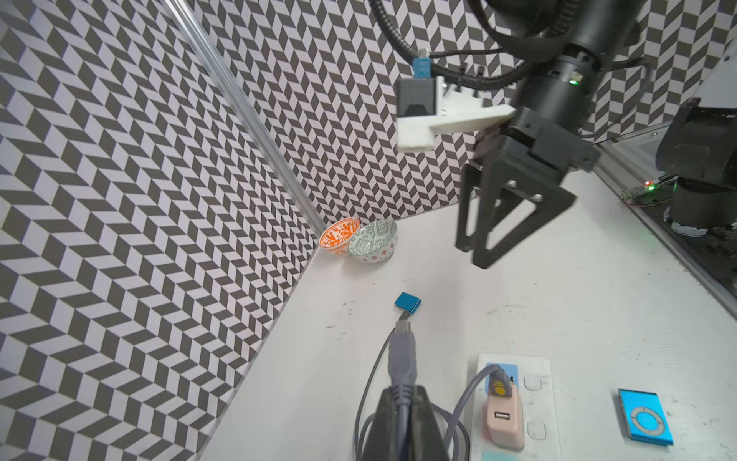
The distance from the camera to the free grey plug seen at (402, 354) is 95 mm.
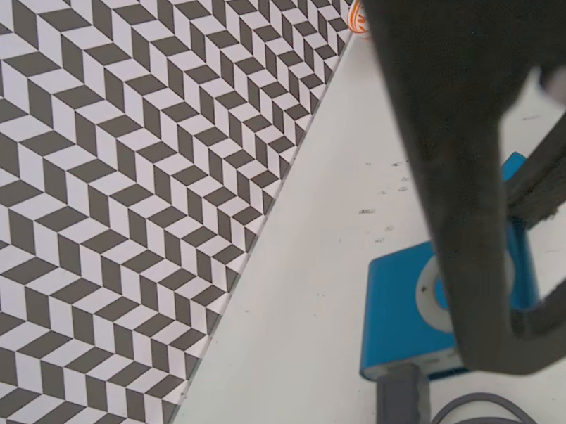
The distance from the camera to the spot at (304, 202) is 518 mm.
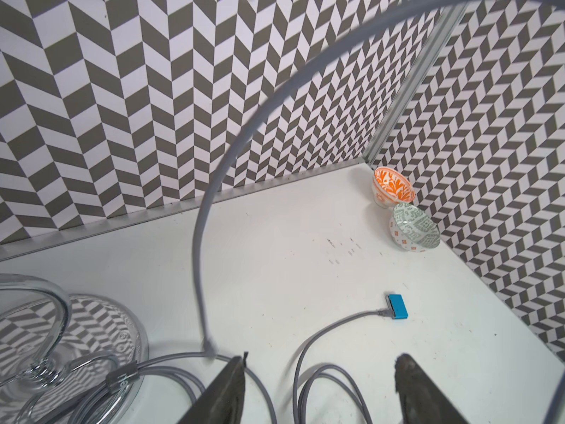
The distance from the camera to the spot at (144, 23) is 252 mm.
